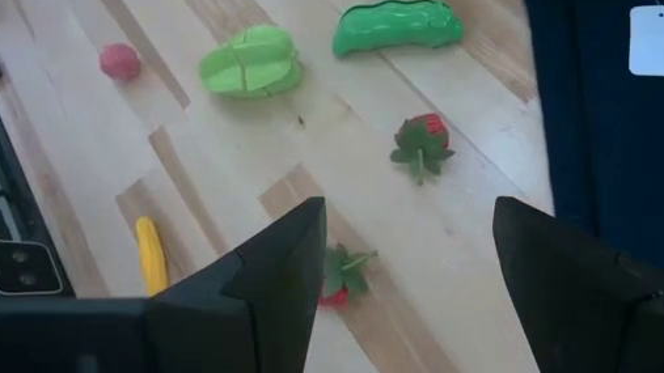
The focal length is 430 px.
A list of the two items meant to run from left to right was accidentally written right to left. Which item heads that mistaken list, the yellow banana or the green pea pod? The green pea pod.
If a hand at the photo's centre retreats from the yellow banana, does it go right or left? Right.
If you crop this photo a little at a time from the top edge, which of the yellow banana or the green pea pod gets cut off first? The green pea pod.
